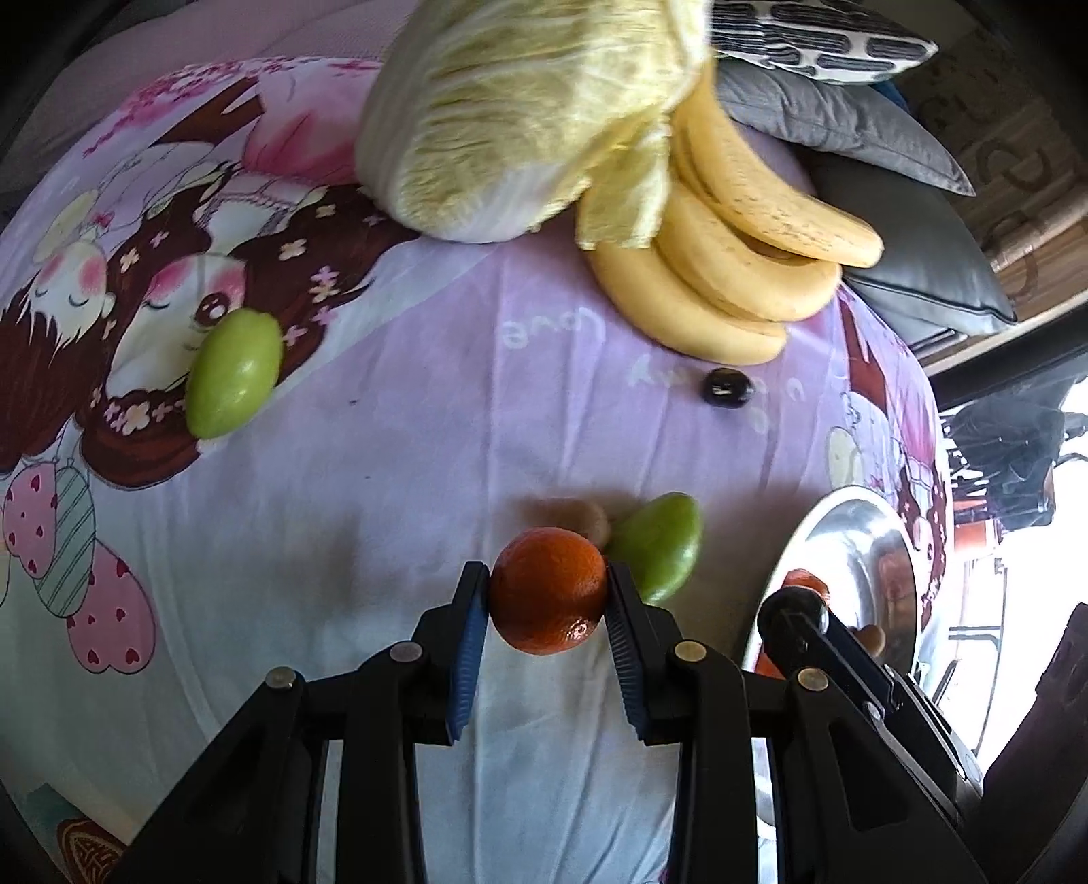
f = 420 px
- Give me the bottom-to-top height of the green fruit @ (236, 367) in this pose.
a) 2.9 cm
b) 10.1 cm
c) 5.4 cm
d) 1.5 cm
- a
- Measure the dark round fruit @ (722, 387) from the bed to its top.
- 1.8 cm
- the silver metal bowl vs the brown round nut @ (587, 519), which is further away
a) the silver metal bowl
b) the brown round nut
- a
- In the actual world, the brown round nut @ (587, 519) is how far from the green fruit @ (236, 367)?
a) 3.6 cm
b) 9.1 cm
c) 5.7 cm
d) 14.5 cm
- d
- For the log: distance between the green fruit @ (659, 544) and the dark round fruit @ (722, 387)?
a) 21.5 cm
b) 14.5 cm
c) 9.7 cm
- c
